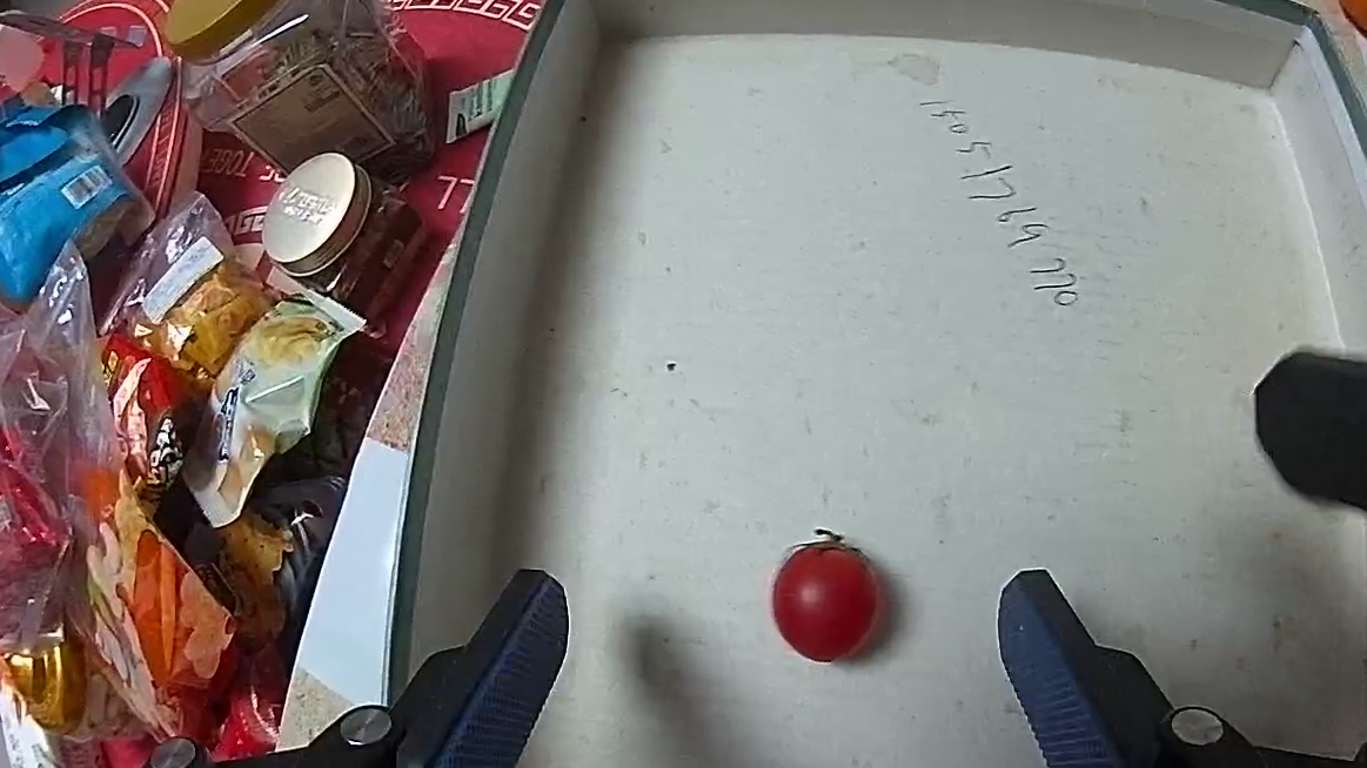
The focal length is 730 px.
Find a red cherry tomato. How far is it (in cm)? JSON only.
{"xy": [825, 598], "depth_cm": 12.2}
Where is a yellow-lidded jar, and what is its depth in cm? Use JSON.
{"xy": [294, 46], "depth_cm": 29.9}
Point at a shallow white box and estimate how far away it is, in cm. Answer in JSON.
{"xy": [1011, 316], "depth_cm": 15.4}
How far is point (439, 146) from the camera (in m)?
0.43
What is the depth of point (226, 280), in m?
0.32
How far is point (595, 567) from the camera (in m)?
0.14
